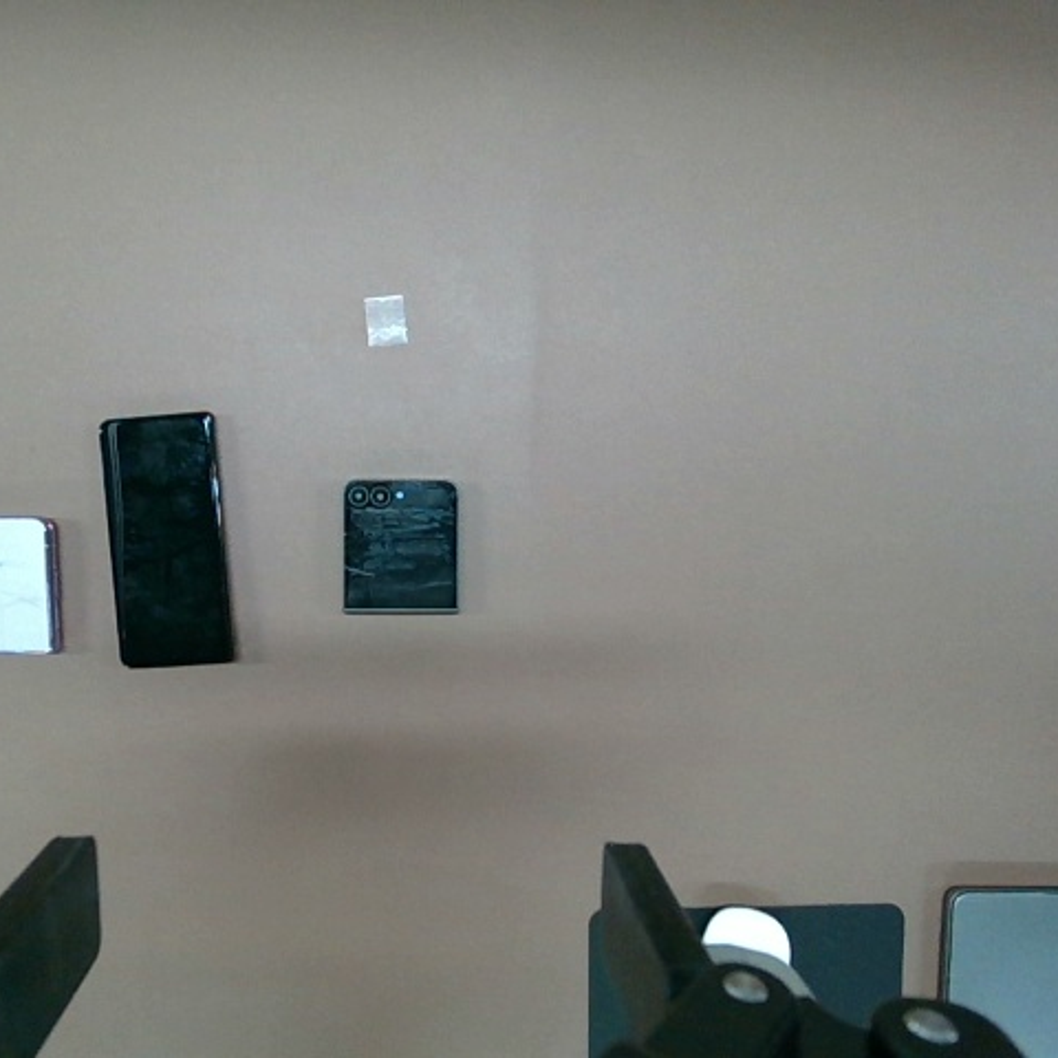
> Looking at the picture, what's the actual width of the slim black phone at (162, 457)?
7.1 centimetres
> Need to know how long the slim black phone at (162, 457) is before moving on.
15.4 centimetres
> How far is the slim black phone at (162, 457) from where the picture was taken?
52.8 centimetres
